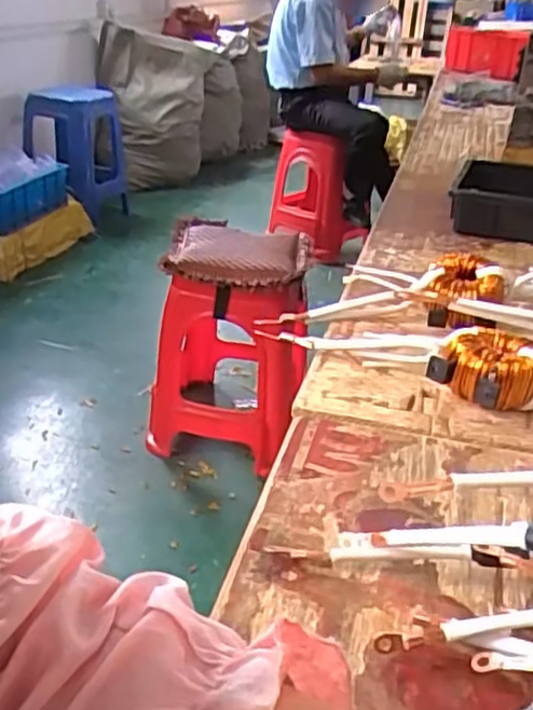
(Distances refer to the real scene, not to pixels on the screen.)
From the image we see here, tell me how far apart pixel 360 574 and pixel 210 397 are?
4.976ft

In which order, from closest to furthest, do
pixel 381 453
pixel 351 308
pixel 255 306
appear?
1. pixel 381 453
2. pixel 351 308
3. pixel 255 306

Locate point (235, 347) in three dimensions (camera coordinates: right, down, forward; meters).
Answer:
(-0.080, -0.018, 1.874)

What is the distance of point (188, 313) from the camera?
1592 mm

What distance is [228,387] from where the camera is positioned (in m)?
1.959

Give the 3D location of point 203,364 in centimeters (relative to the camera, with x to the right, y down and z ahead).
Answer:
(-16.8, 2.4, 192.2)

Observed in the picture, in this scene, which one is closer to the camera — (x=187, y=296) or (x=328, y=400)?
(x=328, y=400)

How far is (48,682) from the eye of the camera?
0.285 metres

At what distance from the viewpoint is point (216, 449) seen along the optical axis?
5.339ft

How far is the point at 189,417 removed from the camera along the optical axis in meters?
1.652

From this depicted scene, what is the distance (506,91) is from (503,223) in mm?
1098

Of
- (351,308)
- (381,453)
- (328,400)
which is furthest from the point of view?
(351,308)

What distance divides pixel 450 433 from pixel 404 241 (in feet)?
1.508

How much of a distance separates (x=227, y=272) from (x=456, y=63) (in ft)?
4.464

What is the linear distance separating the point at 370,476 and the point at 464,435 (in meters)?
0.099

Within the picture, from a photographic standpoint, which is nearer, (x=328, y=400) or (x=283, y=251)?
(x=328, y=400)

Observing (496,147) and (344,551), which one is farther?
(496,147)

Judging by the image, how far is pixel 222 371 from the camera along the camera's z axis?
204.1cm

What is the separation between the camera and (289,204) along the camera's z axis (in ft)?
9.140

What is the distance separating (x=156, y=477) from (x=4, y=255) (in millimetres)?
1150

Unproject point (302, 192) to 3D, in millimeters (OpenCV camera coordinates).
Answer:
(133, -603, 2724)

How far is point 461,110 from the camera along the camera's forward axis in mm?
1874

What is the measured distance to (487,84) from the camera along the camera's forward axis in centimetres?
203.0
